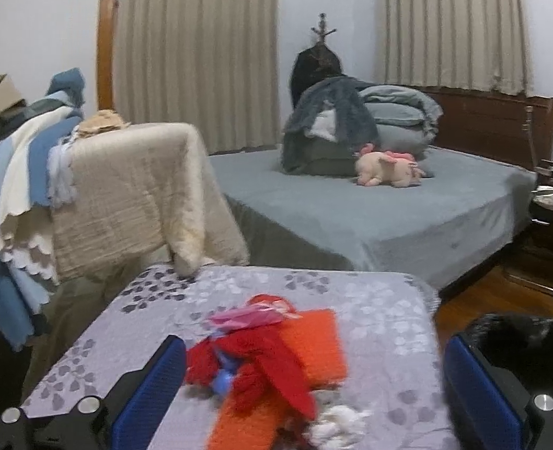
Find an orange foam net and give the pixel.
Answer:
[316, 348]

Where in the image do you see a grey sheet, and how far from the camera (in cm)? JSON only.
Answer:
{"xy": [368, 212], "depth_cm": 104.3}

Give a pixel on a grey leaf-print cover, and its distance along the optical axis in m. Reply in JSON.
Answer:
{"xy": [368, 317], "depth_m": 0.482}

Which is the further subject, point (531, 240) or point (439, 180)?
point (531, 240)

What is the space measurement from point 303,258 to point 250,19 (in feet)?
8.067

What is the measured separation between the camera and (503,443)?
0.056m

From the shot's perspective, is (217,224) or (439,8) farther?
(439,8)

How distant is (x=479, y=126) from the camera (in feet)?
6.935

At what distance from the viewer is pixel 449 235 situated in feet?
3.557

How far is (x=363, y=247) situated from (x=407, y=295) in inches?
13.48

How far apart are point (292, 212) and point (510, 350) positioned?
0.829m

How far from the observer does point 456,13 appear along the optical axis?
1943 millimetres

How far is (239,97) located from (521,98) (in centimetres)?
234.6

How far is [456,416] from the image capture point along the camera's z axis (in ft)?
0.907

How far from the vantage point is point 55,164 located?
0.507m

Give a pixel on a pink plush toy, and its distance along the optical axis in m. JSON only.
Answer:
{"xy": [389, 168], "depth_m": 1.356}

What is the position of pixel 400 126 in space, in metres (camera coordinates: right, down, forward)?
(0.618, -0.508, 1.490)

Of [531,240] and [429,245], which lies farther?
[531,240]

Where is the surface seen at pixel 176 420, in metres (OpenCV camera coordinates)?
(-0.128, 0.230, 0.320)

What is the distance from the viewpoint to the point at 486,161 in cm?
187.8

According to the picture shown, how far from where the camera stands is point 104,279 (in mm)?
1634

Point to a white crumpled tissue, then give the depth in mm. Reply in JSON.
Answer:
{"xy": [337, 424], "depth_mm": 262}
